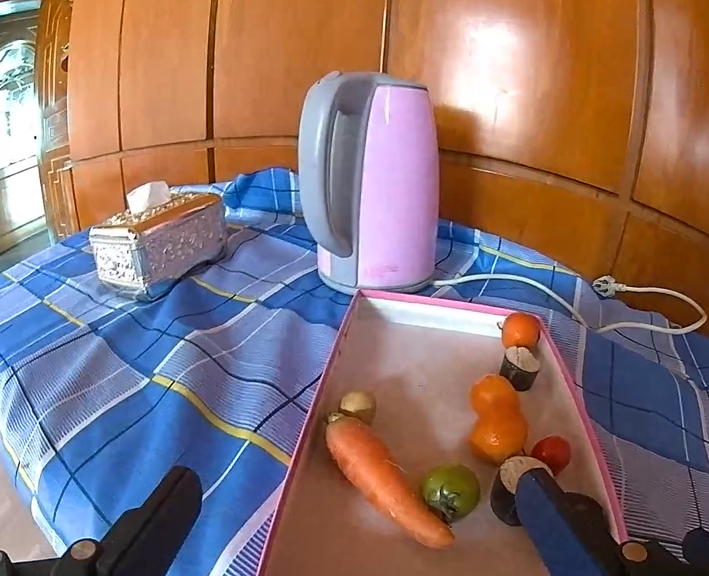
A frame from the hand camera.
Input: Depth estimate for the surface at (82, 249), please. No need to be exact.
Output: 599 millimeters
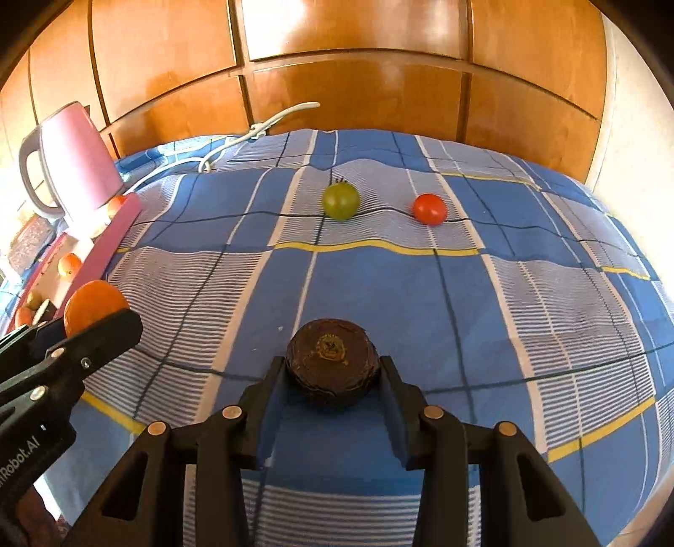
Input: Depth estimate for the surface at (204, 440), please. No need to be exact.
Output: 60 millimeters
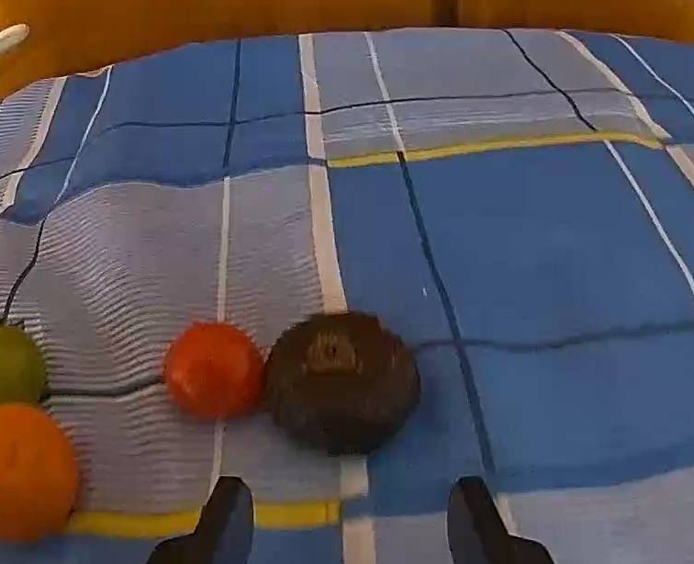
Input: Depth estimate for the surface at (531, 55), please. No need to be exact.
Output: 310 millimeters
